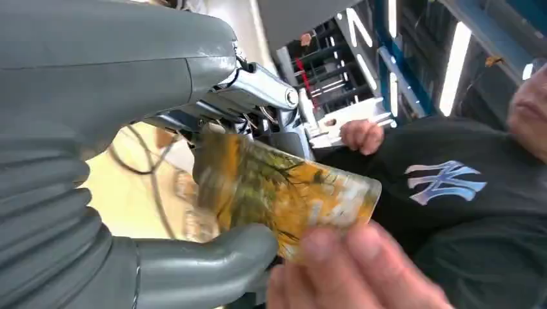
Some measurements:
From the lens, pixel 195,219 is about 531 millimetres away.
